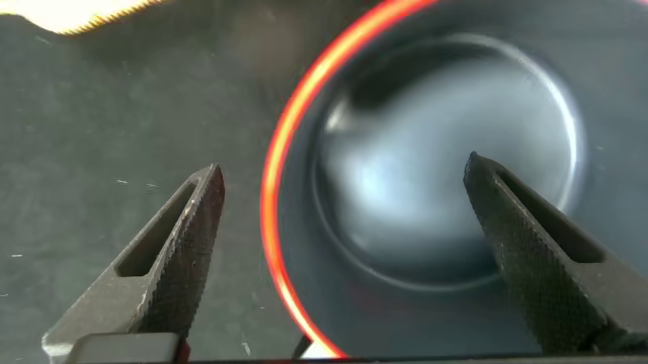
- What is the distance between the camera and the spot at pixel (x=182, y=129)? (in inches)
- The camera is 6.2 in from the spot at pixel (x=182, y=129).
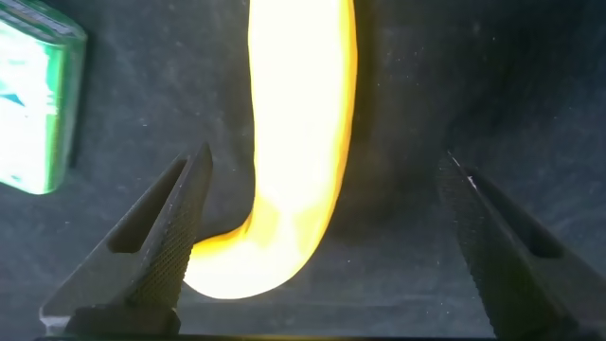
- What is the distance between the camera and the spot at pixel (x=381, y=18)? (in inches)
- The camera is 4.0 in from the spot at pixel (x=381, y=18).
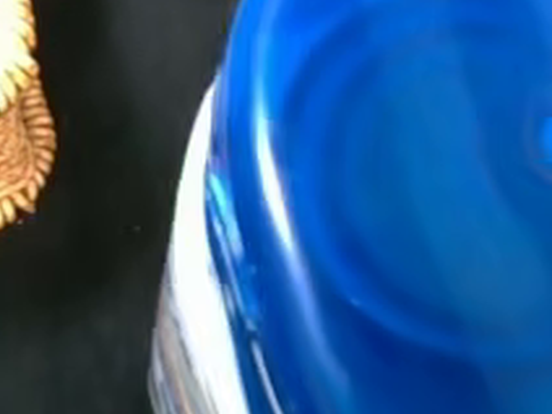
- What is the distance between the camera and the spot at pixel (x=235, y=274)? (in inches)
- The camera is 2.8 in from the spot at pixel (x=235, y=274).
